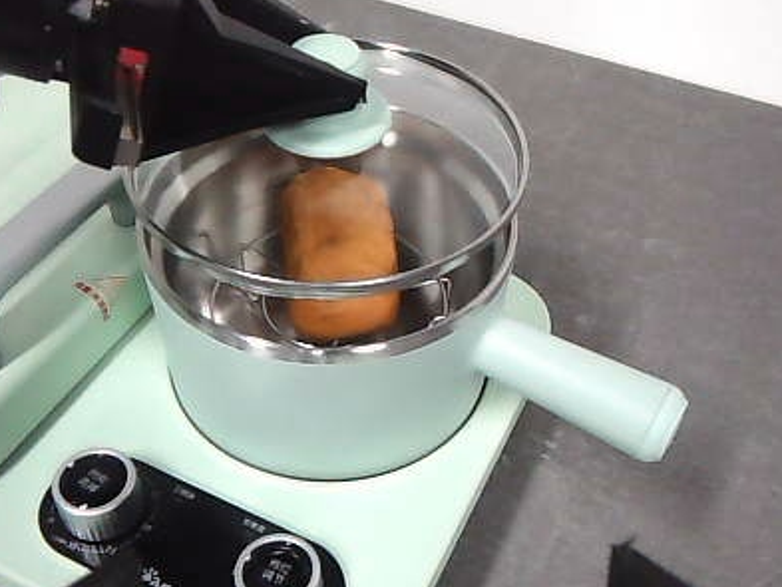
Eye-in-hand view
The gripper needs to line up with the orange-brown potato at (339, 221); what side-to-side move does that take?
Left 0.015 m.
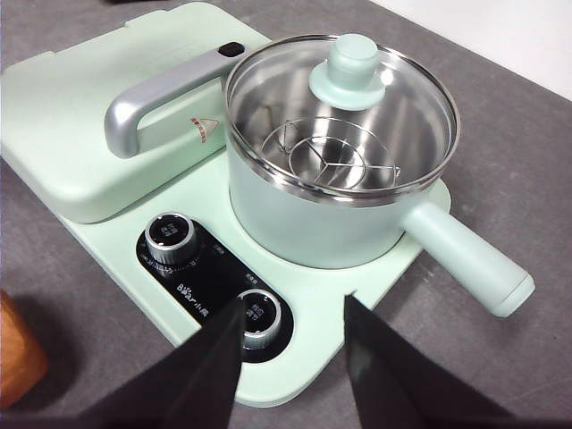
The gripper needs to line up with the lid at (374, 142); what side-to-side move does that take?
Right 0.064 m.
